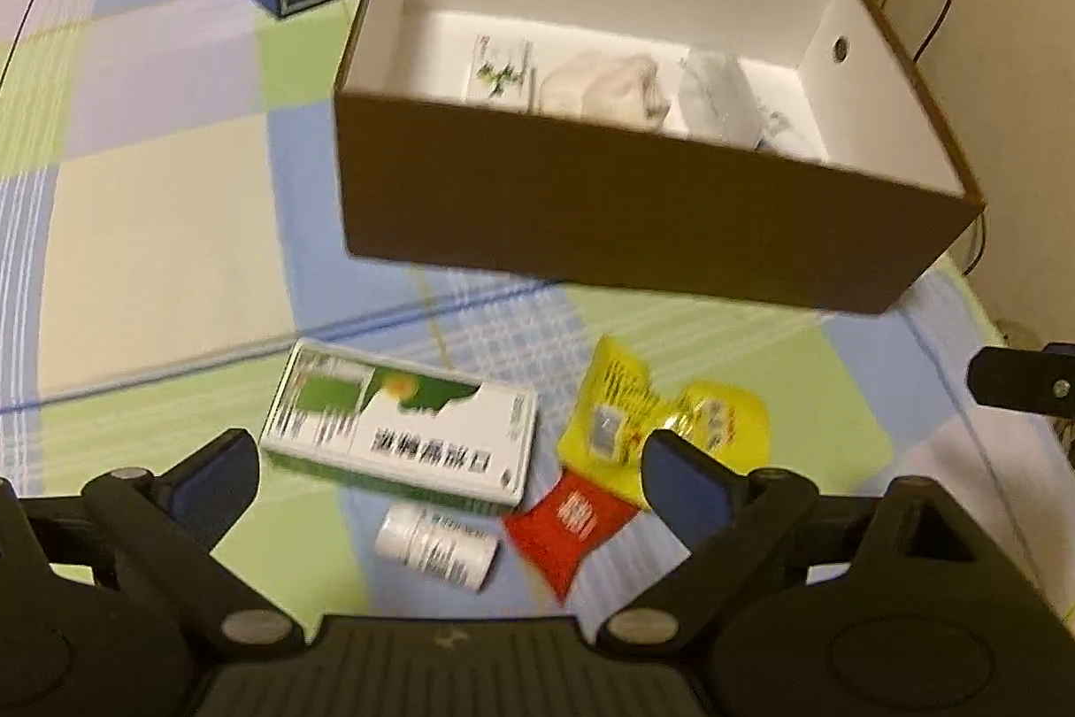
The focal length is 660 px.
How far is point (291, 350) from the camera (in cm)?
32.7
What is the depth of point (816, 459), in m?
0.308
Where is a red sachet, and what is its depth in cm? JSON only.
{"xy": [569, 526], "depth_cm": 26.1}
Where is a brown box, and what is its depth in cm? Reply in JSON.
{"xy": [653, 229], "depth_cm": 31.5}
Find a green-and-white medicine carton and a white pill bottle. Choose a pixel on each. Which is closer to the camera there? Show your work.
Green-and-white medicine carton: pixel (405, 428), depth ≈ 27.8 cm
White pill bottle: pixel (436, 547), depth ≈ 25.3 cm
Depths: 25.3 < 27.8
Closer to the camera: white pill bottle
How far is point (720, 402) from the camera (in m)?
0.307
